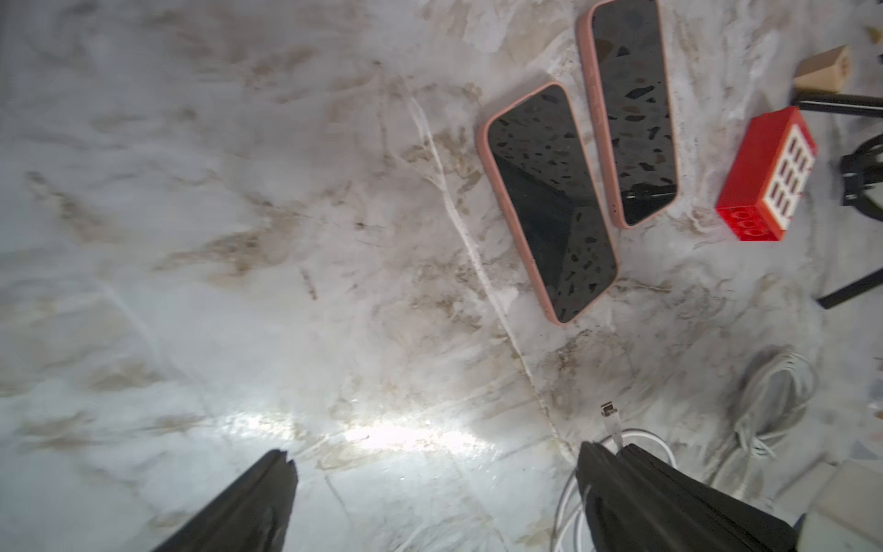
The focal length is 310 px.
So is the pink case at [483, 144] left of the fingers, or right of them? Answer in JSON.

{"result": "right"}

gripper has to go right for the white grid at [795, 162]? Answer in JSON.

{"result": true}

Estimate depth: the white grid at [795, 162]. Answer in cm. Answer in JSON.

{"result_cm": 29.1}

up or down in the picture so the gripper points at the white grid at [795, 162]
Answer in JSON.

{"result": "up"}

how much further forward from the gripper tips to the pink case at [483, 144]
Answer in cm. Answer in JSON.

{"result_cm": 14.4}

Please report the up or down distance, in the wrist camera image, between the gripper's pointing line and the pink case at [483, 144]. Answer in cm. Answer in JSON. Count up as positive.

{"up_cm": 7.5}

